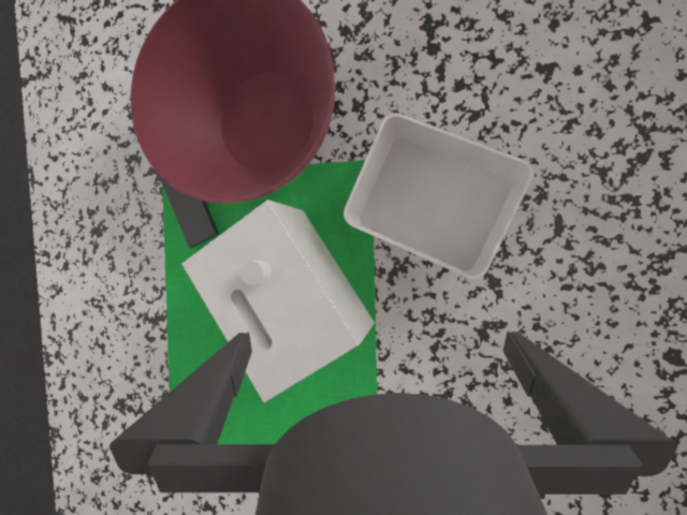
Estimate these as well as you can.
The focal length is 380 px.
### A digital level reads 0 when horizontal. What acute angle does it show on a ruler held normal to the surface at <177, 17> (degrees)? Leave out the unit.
11

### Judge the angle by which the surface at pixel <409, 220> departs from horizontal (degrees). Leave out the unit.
0

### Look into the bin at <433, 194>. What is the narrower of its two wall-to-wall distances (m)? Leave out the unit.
0.083

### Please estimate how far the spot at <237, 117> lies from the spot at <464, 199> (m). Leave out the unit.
0.221

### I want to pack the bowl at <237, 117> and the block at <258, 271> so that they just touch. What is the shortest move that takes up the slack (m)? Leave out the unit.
0.006

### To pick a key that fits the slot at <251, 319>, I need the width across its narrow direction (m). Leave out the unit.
0.011

